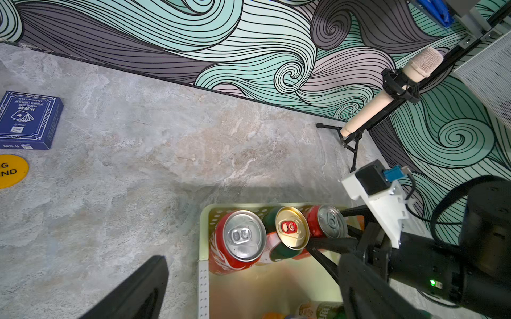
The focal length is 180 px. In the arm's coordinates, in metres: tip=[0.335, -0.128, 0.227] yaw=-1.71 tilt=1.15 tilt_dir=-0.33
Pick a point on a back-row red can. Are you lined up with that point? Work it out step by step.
Back-row red can: at (329, 221)
Where the gripper would land if lowered straight down: (205, 285)
Error right in the image: about 0.163 m
Error up in the image: about 0.076 m
Image right, in the arm's axes = (cos(yaw), sin(yaw)) = (cos(-1.71), sin(-1.71)) = (-0.139, -0.990)
Image up, in the arm's axes = (-sin(yaw), cos(yaw)) = (0.990, -0.139)
Move = error right * image right + error up * image up = 0.163 * (-0.139, -0.990) + 0.076 * (0.990, -0.139) = (0.053, -0.172) m
Goal = tip + move = (0.335, -0.128) + (0.053, -0.172) = (0.388, -0.300) m
Length of the move = sqrt(0.053^2 + (-0.172)^2) = 0.180 m
Lined up (within 0.02 m)? 0.180 >= 0.02, so no
